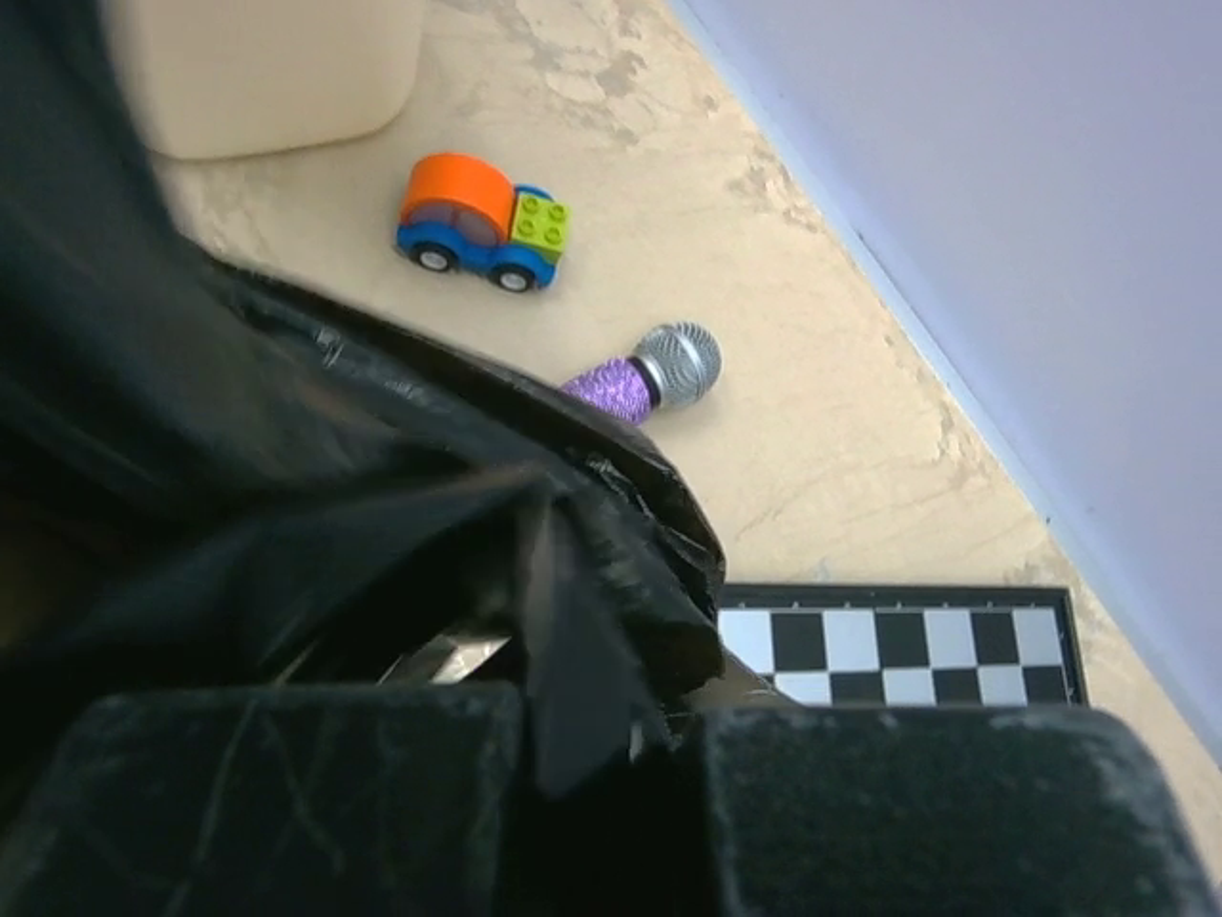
If the purple glittery microphone were nudged slightly leftward in the image, would it get farther sideways from the orange-and-blue toy car?
=> no
Moving a pointer leftward across the image, is the purple glittery microphone reached after the orange-and-blue toy car?
=> no
If one sentence says the black-and-white chequered board at <833, 644> is not left of centre and another says the black-and-white chequered board at <833, 644> is not right of centre, which sentence is correct, the second or the first?
=> the first
Trimming the image from the top edge downward, which of the orange-and-blue toy car or the purple glittery microphone stays visible longer?
=> the purple glittery microphone
